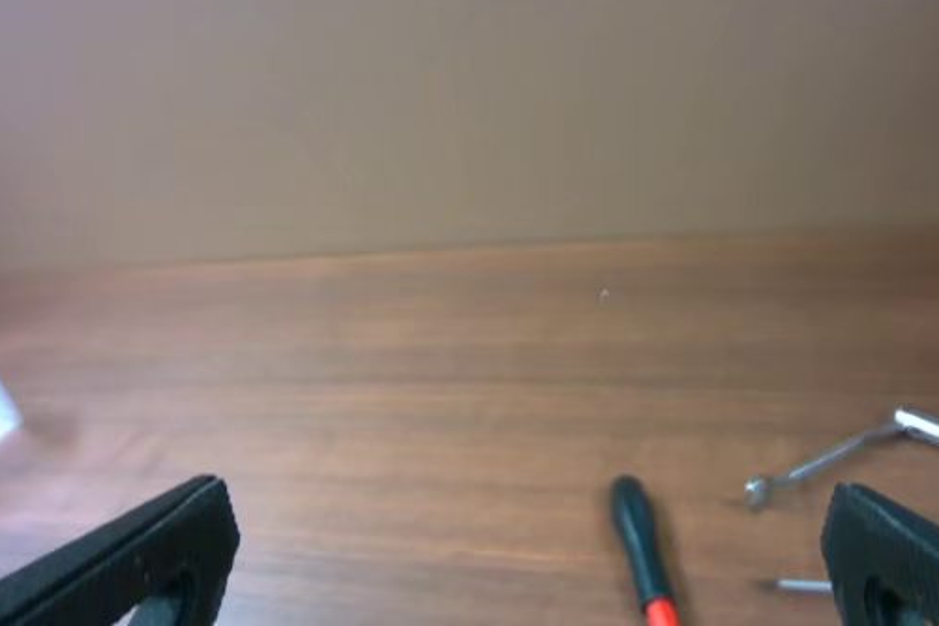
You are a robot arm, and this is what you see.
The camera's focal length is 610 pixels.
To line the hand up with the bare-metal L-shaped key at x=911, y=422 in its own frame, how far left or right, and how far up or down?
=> 8.9 in right; 5.9 in down
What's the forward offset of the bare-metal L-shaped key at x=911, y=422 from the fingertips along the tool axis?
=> 8.7 in
